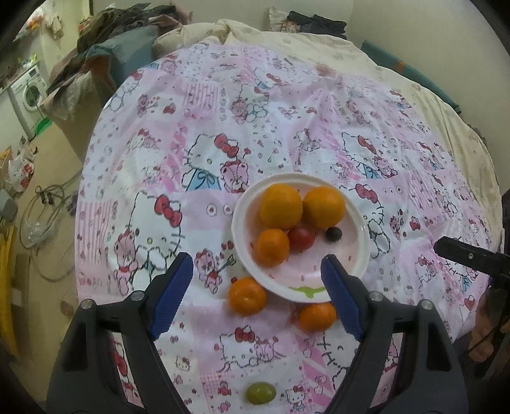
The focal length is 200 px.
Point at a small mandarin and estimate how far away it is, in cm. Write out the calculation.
Pixel: (272, 246)
Edges: (271, 228), (271, 267)
Apparent size = 267 - 228 = 39 px
Real size ≈ 4.6 cm
Depth = focal length · real size / apparent size = 200 · 4.6 / 39 = 23.6 cm
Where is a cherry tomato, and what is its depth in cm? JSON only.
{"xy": [302, 239], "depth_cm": 24.1}
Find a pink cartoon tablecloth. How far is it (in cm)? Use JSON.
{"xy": [204, 134], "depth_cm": 33.9}
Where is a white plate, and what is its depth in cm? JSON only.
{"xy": [237, 219], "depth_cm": 24.5}
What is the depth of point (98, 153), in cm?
25.4
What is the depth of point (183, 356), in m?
0.152
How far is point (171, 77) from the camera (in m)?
0.360
